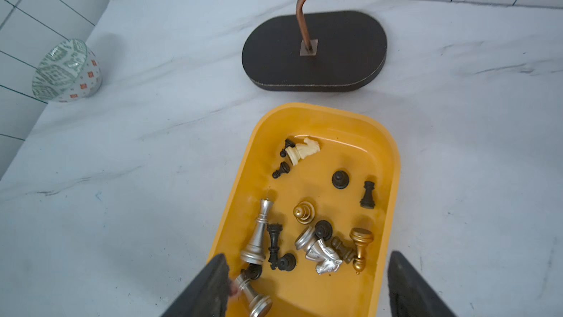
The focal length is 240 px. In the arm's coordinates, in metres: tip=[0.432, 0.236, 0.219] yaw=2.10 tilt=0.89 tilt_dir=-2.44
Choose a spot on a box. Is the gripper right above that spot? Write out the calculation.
Box: at (394, 152)
Spot straight below the gripper: (343, 251)
Offset right in the picture ≈ 0.059 m
Offset up in the picture ≈ 0.083 m
Picture right, in the arm's axes = (cos(yaw), sin(yaw)) = (cos(2.10), sin(2.10)) = (-0.505, 0.863)
Picture up, in the arm's axes = (-sin(yaw), cos(yaw)) = (-0.863, -0.505)
Move = offset right × picture right + offset up × picture up = 0.059 × (-0.505, 0.863) + 0.083 × (-0.863, -0.505) = (-0.101, 0.009) m
Goal = tip + move = (0.432, 0.236) + (-0.101, 0.009) = (0.331, 0.245) m
Length of the move = √((-0.101)² + 0.009²) = 0.101 m
Lined up (within 0.02 m)? 0.101 ≥ 0.02, so no
